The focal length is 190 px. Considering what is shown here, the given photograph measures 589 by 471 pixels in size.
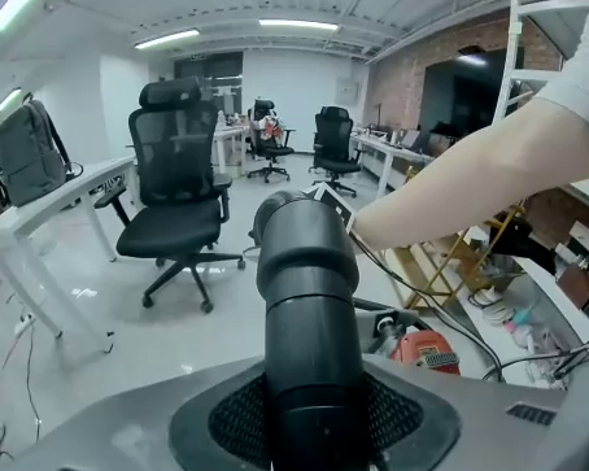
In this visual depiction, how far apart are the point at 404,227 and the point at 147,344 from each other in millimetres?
1198

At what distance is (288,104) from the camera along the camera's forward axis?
452.1cm

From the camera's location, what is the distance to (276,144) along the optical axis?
3026 millimetres

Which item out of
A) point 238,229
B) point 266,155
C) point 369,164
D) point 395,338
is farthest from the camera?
point 369,164

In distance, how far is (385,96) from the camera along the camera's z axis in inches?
129.67

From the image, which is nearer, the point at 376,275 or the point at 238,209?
the point at 376,275

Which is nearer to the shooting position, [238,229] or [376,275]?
[376,275]

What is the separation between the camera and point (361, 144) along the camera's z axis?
2827 mm

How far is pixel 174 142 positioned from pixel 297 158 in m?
3.967

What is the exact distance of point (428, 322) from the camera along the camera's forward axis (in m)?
0.953

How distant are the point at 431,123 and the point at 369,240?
2.151 metres

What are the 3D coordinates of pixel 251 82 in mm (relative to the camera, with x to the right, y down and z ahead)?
(-1115, -3793, 4292)

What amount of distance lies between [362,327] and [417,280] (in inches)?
26.17

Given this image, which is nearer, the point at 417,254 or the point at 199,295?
the point at 199,295

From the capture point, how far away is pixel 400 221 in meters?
0.217

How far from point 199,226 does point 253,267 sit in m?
0.542

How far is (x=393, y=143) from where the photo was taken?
2.460m

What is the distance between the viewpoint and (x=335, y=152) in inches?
102.78

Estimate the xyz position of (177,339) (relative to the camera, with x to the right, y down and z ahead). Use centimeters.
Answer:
(-60.7, 50.7, 84.3)

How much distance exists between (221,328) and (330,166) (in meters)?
2.068

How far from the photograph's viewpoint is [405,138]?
7.263 feet

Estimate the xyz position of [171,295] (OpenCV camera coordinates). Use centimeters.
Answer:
(-76.3, 34.9, 108.6)

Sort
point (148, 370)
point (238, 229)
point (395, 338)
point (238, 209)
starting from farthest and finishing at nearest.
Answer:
point (238, 209) → point (238, 229) → point (148, 370) → point (395, 338)
